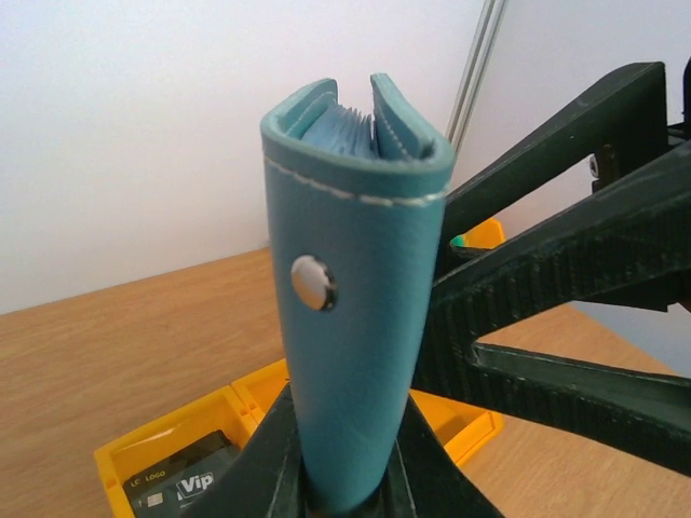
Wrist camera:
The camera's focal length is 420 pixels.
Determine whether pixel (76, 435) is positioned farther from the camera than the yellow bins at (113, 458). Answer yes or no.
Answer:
Yes.
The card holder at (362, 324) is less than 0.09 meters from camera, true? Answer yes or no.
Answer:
Yes.
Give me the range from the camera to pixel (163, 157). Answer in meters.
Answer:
About 0.550 meters.
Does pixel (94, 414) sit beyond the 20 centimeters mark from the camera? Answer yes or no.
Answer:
Yes.
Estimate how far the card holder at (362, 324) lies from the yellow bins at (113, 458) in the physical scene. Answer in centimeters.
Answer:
About 37.3 centimeters.
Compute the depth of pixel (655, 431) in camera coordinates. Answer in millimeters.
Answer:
About 67 millimeters.
